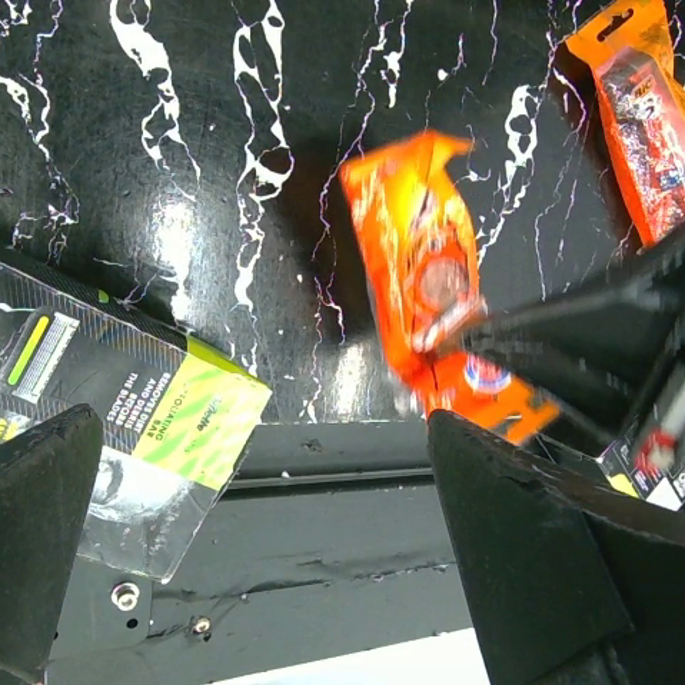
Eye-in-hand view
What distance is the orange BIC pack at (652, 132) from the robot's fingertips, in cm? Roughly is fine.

32

